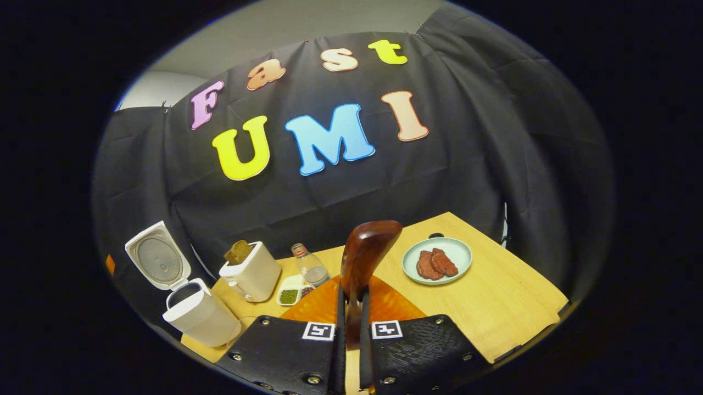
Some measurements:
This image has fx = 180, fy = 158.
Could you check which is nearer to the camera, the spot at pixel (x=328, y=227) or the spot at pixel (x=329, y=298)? spot at pixel (x=329, y=298)
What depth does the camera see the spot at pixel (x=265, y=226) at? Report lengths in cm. 84.8
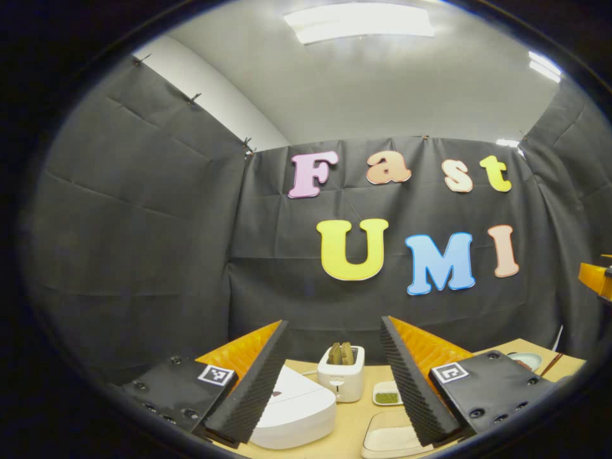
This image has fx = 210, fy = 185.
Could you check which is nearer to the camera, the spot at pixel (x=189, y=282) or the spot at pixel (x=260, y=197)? spot at pixel (x=189, y=282)
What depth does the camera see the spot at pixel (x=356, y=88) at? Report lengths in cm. 201.6
